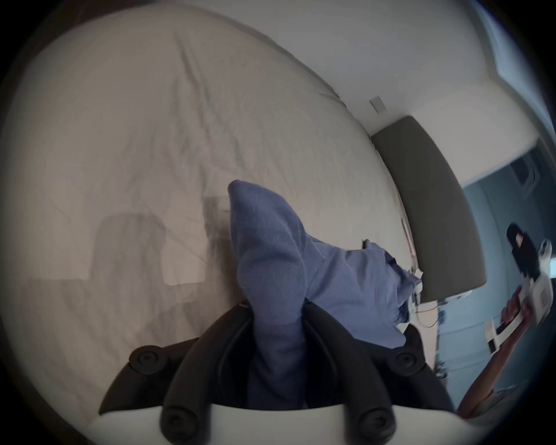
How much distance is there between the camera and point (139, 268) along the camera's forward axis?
0.070 meters

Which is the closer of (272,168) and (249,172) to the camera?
(249,172)

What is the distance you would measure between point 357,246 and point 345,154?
0.851ft

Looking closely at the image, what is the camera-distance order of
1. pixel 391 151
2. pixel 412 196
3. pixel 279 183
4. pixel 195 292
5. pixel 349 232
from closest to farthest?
pixel 195 292 < pixel 279 183 < pixel 349 232 < pixel 412 196 < pixel 391 151

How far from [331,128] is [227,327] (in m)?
0.482

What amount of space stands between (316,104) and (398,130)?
1.249 metres

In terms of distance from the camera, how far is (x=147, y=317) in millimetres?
64

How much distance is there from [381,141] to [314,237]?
155.6 cm

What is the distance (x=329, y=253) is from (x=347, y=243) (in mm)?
63

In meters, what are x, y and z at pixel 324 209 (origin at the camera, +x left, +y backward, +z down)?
(-0.062, -0.212, -0.018)

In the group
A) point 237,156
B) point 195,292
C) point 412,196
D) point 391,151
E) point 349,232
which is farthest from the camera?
point 391,151

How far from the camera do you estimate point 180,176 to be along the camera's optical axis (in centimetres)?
10.4

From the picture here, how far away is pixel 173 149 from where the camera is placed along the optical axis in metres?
0.104

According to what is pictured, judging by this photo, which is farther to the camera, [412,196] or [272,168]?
[412,196]

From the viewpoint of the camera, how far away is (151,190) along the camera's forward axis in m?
0.087

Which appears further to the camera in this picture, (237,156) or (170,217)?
(237,156)

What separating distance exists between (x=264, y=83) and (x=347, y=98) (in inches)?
47.74

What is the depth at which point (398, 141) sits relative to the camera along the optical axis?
1.048 meters

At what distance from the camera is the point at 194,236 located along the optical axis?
100 mm

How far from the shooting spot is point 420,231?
0.828 metres

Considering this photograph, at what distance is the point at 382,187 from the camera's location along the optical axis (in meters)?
0.596

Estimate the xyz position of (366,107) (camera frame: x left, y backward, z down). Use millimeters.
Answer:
(-761, -1059, -1000)

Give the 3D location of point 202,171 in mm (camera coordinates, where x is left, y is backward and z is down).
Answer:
(60, -118, -41)
